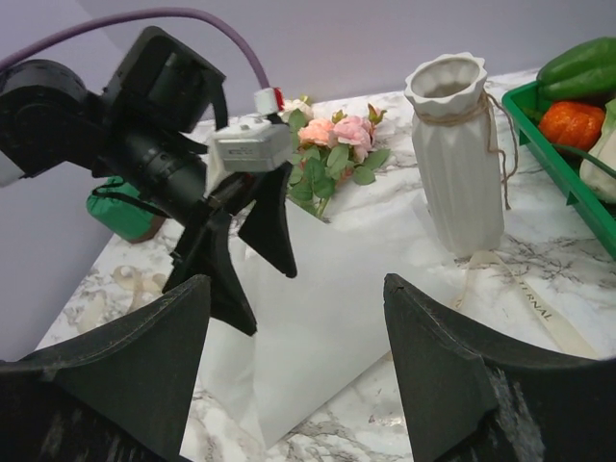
Of the two upright gridlines in a rule-of-thirds overlay, which one, left or right, is closer to the vase?
A) right
B) left
A) right
To centre the vase in a zoomed-in view, which direction should the view window pan, right or left?
A) left
B) right
B) right
